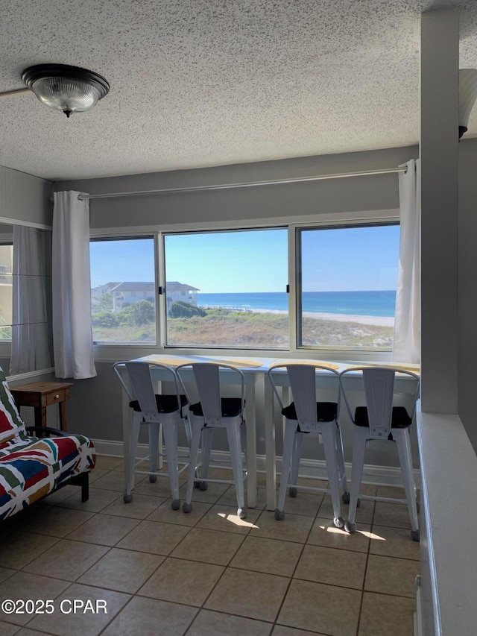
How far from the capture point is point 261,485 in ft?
12.5

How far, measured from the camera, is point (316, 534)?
297 cm

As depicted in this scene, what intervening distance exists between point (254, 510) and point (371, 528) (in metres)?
0.77

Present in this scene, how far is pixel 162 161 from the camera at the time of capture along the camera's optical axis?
3.93m

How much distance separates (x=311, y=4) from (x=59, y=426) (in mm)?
4075

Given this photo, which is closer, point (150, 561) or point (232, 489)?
point (150, 561)

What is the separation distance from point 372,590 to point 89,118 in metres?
3.00

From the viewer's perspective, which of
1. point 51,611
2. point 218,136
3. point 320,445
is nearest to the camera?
point 51,611

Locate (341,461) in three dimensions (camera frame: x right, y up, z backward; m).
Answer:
(0.69, -0.96, -3.30)

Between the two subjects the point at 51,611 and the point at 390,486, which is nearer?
the point at 51,611

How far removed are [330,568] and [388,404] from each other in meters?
0.97

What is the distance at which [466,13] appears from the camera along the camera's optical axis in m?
1.90

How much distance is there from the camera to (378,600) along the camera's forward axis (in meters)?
2.33

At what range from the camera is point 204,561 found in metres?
2.69

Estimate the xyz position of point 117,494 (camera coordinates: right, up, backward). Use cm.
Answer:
(-89, -130, -364)

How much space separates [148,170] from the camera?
421 cm

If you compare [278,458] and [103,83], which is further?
[278,458]

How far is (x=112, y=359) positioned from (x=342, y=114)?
284cm

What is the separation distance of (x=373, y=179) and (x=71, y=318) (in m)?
2.77

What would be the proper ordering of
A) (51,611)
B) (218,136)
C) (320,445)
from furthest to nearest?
(320,445)
(218,136)
(51,611)

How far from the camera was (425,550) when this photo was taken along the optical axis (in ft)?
4.76

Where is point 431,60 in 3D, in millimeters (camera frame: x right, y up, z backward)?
(749, 1002, -1919)

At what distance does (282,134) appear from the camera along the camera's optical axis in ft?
10.9
